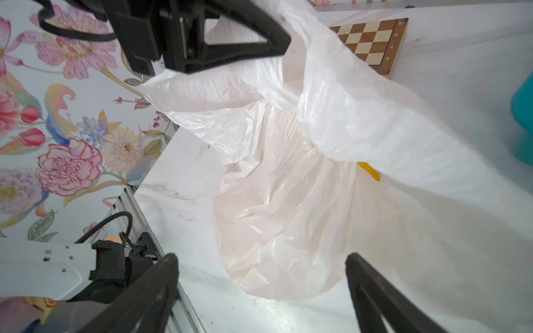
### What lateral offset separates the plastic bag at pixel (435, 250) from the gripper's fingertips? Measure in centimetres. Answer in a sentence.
Measured left/right from the fingertips, the plastic bag at pixel (435, 250) sits 22.4 centimetres right.

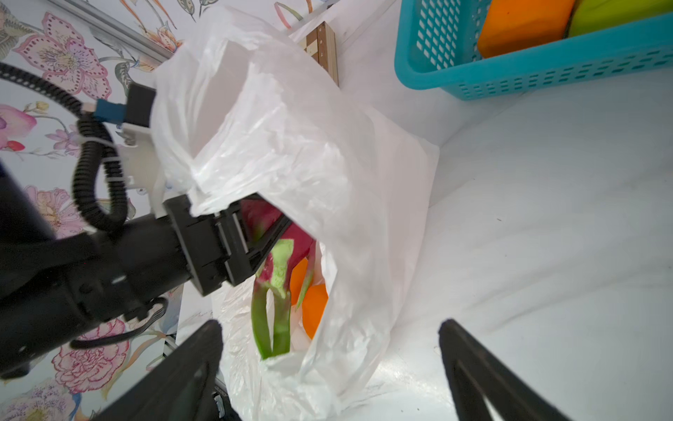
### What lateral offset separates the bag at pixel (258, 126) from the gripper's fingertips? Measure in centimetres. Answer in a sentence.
Measured left/right from the fingertips, the bag at pixel (258, 126) sits 3.1 centimetres left.

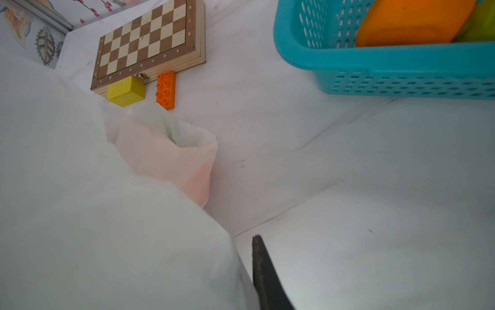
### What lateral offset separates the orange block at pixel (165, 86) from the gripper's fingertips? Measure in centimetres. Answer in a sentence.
Measured left/right from the fingertips, the orange block at pixel (165, 86) sits 12.4 centimetres left.

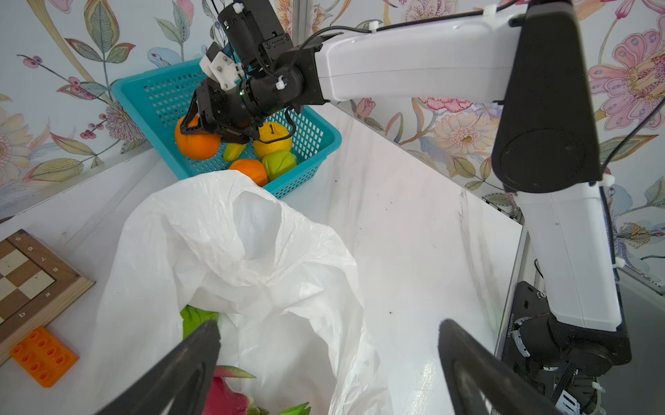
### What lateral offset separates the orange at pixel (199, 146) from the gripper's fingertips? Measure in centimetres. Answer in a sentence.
Measured left/right from the fingertips, the orange at pixel (199, 146) sits 21.8 centimetres left.

